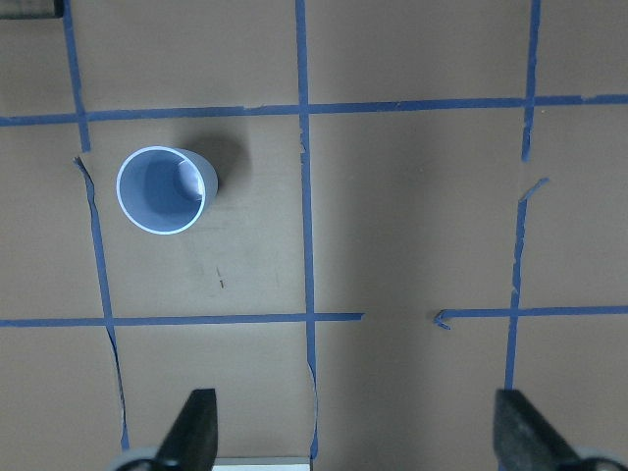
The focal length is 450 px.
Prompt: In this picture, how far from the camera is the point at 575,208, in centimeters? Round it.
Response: 51 centimeters

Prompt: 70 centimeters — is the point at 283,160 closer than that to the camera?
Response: yes

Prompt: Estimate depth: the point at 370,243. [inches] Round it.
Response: 20 inches

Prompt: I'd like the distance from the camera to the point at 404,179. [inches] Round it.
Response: 20 inches

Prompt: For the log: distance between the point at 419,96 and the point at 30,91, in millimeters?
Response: 412 millimeters

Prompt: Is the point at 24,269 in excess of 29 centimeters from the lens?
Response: yes

